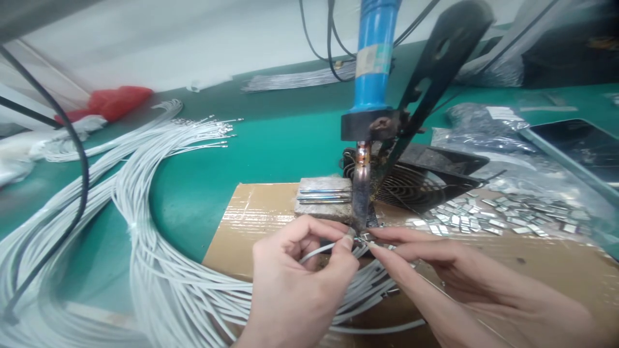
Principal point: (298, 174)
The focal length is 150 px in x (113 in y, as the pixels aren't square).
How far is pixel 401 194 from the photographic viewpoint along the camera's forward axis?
189mm

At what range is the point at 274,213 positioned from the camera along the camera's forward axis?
26.4 centimetres

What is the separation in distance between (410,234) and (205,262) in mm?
281

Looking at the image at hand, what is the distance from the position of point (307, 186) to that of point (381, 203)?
0.401 ft

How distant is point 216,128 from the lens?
49.4 centimetres

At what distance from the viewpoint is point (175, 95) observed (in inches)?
32.32

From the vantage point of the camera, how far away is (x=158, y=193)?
1.194 feet

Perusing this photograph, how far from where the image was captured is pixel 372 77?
3.25 inches

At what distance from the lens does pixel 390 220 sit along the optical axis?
0.219m

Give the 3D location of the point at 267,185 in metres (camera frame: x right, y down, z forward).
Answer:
(-0.063, 0.030, 0.307)

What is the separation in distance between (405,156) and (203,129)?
56.7 cm

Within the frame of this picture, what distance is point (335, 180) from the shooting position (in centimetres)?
21.9

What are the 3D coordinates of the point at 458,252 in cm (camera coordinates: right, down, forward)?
(10.1, 6.6, 9.7)

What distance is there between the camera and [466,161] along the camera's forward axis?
142mm

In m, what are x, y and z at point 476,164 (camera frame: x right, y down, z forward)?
(0.162, -0.012, 0.140)
